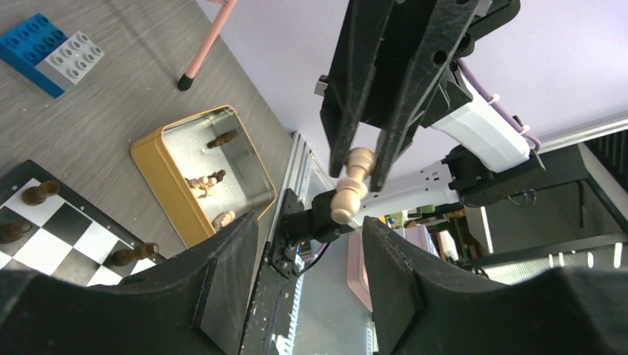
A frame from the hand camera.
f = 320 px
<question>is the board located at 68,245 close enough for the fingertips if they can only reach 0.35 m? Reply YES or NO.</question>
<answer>YES</answer>
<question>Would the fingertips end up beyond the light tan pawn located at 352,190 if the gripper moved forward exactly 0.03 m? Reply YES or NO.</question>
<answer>YES</answer>
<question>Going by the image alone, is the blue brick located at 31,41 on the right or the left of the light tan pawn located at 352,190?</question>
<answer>left</answer>
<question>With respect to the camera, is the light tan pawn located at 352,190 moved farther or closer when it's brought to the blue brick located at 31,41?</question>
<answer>farther</answer>
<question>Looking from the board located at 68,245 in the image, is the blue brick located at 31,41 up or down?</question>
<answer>up</answer>
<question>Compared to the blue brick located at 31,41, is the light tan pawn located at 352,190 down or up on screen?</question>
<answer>down</answer>
